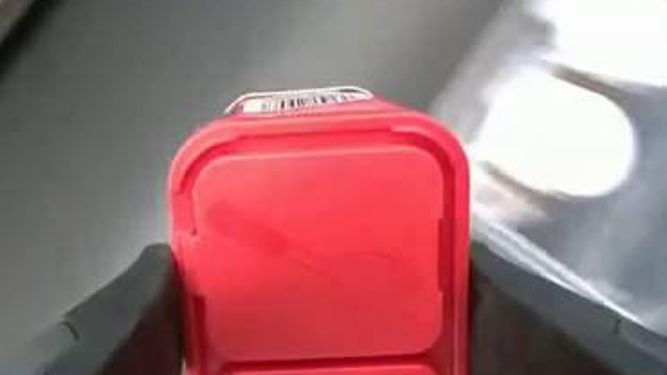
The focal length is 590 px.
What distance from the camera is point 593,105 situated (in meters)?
0.254

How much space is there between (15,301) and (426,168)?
0.318m

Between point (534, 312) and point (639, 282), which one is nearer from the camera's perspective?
point (534, 312)

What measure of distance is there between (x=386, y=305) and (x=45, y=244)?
0.982 feet

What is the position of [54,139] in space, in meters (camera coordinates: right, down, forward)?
(-0.175, -0.030, 0.347)

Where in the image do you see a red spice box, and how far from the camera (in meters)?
(316, 296), 0.098 meters

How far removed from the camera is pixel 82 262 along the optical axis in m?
0.336

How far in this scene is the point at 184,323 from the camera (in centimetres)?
9.6

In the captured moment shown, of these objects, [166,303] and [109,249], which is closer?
[166,303]

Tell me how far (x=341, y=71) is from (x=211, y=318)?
292 mm

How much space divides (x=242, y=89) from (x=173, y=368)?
0.957 feet

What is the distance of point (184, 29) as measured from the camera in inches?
14.44

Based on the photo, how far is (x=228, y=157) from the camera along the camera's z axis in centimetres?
9.1

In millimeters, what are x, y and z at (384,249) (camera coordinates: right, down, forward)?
(8, 10, 97)

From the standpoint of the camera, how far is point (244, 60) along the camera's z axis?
36.7 centimetres

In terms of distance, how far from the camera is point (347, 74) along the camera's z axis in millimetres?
372

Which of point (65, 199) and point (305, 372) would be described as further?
point (65, 199)

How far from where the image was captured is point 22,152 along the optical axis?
343 millimetres
